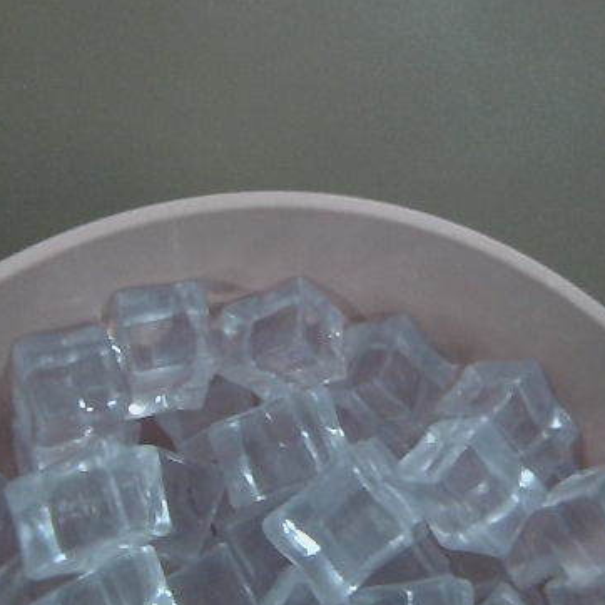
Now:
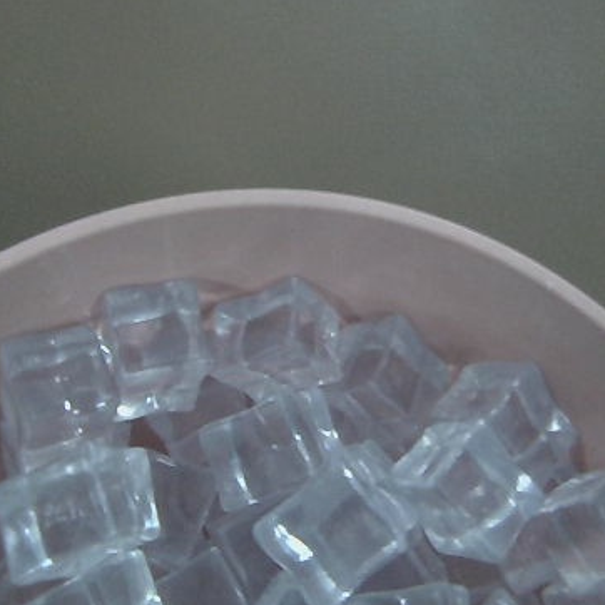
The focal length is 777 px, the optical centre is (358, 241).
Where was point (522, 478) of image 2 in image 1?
[524, 474]
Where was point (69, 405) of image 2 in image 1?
[83, 403]
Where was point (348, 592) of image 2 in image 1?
[355, 585]
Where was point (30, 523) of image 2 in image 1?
[44, 519]
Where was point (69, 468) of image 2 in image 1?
[82, 465]
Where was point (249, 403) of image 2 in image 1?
[257, 402]
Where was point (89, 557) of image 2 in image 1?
[102, 552]
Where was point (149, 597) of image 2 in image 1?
[160, 592]
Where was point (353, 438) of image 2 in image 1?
[359, 436]
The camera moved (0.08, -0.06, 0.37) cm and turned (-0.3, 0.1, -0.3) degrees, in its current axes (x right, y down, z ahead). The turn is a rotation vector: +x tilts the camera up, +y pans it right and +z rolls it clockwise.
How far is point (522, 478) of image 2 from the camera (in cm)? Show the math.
Same point in image 1: (524, 474)
Lens distortion: small
Corrected for the turn = (524, 474) rotated by (0.3, -0.1, 0.3) degrees = (521, 470)
Disparity in y = 470 - 478 = -8 px, too small to triangulate
Depth by eye ≈ 17.2 cm
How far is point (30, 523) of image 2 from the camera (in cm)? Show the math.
Same point in image 1: (44, 519)
Lens distortion: small
Corrected for the turn = (44, 519) rotated by (0.3, -0.1, 0.3) degrees = (42, 513)
Disparity in x = 42 - 30 = 12 px
Pixels from centre = 42 - 358 = -316 px
Depth = (focal length · move right - pixels from centre · move ahead) / disparity = (777 · 0.08 - (-316) · 0.37) / 12 = (62.16 - (-116.92)) / 12 = 179.08 / 12 = 14.9 cm
